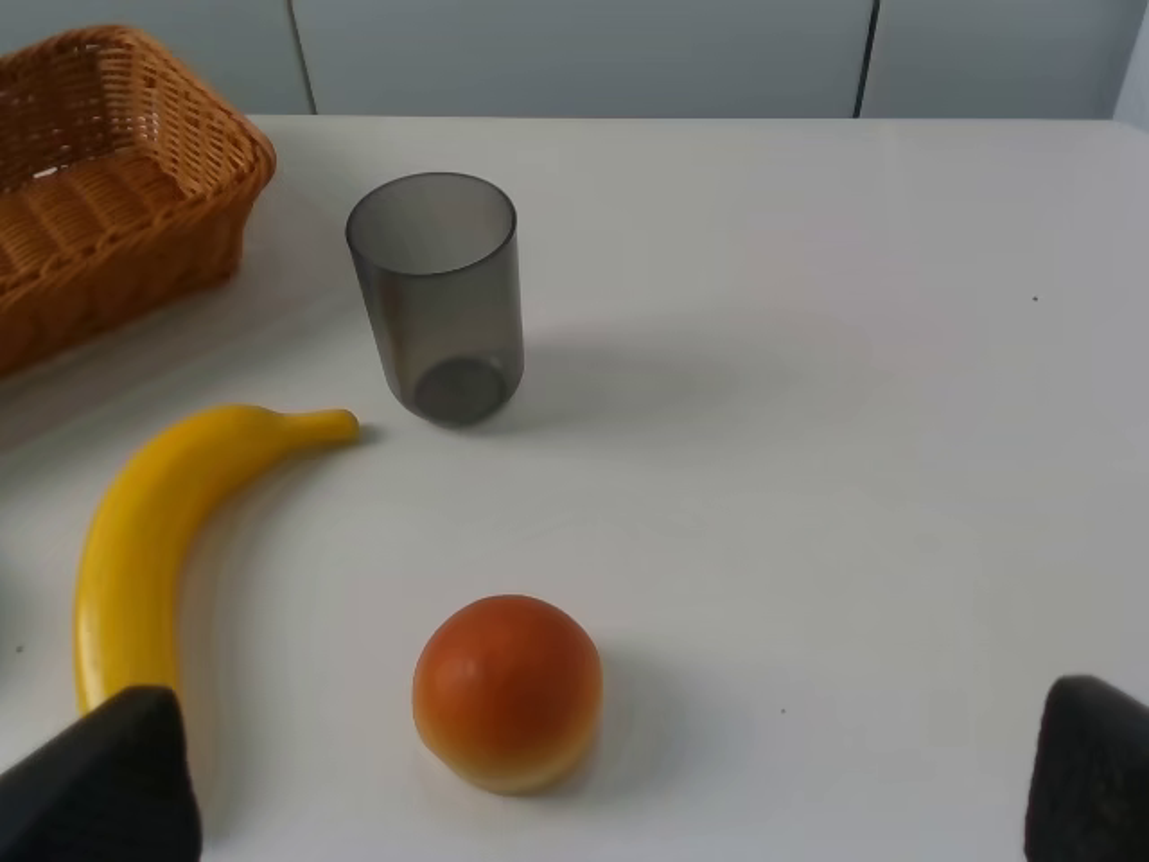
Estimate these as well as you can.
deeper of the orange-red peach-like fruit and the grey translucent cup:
The grey translucent cup
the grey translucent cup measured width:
66 millimetres
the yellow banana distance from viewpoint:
410 millimetres
